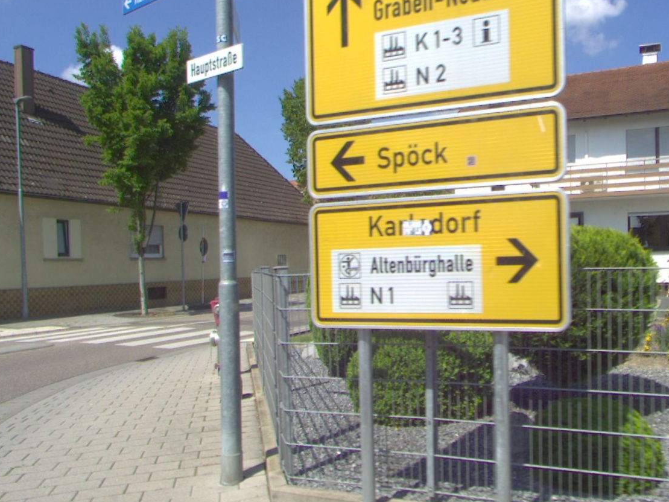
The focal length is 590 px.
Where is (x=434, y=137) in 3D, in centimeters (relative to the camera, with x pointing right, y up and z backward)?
(49, 54, -287)

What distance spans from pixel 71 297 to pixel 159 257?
13.5 ft

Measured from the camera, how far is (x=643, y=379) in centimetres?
607

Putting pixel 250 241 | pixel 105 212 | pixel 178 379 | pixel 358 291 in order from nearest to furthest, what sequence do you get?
1. pixel 358 291
2. pixel 178 379
3. pixel 105 212
4. pixel 250 241

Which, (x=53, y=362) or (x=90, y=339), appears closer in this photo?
(x=53, y=362)

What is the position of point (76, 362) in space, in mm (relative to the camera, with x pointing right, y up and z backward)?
(-4247, -1812, -10577)

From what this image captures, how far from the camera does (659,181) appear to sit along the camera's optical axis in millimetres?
18931

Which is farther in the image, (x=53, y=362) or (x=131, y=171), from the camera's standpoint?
(x=131, y=171)

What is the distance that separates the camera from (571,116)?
9.27 feet

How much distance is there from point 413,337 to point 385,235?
658 mm

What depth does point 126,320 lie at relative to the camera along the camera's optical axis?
1914cm

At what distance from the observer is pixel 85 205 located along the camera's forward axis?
2208 centimetres

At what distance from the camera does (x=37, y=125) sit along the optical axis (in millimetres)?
22793

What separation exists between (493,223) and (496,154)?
31 cm

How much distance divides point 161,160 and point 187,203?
7.63 ft

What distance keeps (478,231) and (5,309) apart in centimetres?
1986

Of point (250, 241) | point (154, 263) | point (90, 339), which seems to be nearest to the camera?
point (90, 339)

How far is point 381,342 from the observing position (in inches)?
136

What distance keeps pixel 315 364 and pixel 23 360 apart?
569 cm

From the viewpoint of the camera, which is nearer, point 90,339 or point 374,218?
point 374,218

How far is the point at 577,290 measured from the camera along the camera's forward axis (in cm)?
267

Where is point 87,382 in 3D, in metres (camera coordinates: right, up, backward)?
(-3.32, -1.73, -8.61)

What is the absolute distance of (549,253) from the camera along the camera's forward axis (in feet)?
8.49
